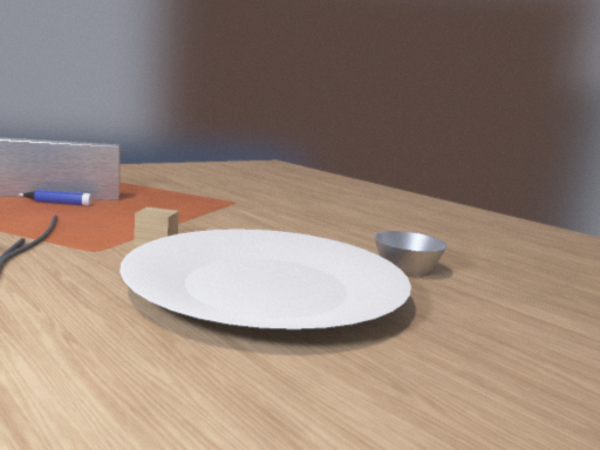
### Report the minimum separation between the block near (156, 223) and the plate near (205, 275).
0.7 inches

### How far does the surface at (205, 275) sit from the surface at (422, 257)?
8.5 inches

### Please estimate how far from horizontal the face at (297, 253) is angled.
18 deg

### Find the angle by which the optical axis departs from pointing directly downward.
76 deg

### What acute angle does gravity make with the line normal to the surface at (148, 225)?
90 deg

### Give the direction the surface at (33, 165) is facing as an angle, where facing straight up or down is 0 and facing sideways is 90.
90 deg

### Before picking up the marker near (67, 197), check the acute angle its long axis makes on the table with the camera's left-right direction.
3 deg

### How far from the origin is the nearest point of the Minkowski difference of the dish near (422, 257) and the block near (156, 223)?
8.5 inches

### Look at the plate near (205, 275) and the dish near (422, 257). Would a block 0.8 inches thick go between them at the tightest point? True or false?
false

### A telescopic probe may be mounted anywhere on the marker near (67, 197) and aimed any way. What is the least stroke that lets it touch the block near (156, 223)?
6.2 inches

